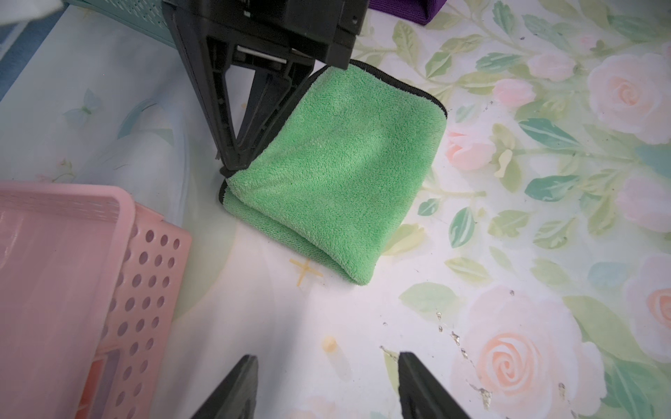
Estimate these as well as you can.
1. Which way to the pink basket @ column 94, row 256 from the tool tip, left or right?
Left
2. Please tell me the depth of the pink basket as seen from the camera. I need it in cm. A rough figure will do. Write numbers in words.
Twenty-two centimetres
